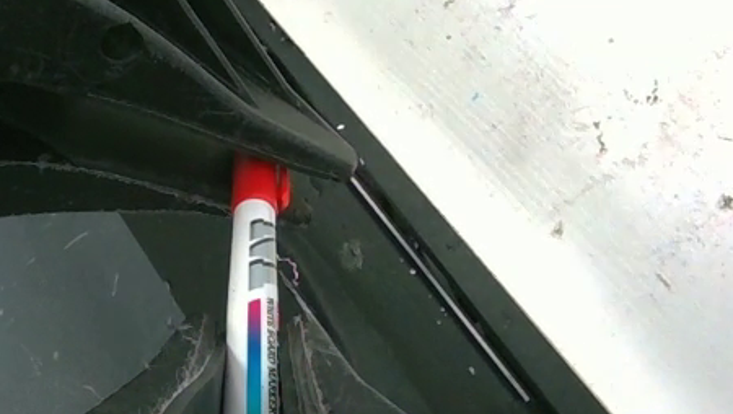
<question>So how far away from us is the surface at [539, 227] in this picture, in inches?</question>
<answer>~13.9 inches</answer>
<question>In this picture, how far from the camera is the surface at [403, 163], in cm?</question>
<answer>~38.1 centimetres</answer>
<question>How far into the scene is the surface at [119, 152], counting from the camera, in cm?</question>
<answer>~15.4 centimetres</answer>
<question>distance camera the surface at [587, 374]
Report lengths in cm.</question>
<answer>~34.3 centimetres</answer>
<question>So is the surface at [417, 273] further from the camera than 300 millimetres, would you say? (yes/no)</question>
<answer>yes</answer>
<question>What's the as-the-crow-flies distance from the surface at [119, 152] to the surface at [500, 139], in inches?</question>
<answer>~9.5 inches</answer>
